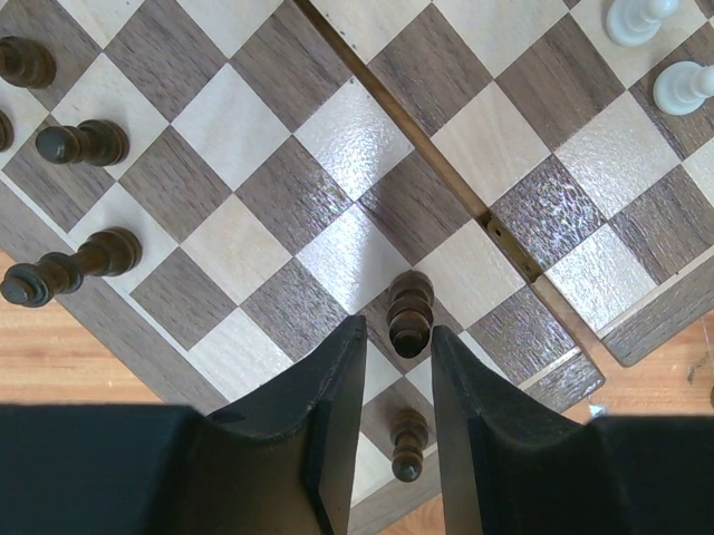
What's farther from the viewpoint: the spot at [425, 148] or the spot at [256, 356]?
the spot at [256, 356]

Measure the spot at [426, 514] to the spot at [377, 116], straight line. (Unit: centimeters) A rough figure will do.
19 cm

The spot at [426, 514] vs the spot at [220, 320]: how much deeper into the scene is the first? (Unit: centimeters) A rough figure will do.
4 cm

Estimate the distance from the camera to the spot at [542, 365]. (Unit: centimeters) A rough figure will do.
17 cm

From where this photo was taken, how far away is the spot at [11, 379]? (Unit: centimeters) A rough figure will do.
24 cm

